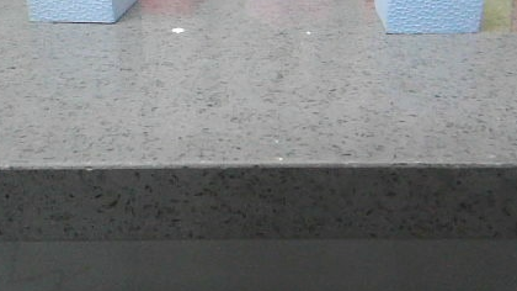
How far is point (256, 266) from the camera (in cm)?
29.9
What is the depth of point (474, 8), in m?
0.383
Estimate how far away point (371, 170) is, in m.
0.256
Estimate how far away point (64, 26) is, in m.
0.415
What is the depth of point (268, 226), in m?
0.267
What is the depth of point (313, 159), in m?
0.257
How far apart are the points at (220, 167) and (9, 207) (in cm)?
9.5
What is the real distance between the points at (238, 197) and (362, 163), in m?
0.055
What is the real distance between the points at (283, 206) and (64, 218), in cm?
9.6
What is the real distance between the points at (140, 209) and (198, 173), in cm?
3.2
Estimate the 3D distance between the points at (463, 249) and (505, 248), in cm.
2.0
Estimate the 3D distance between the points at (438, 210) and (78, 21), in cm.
27.2
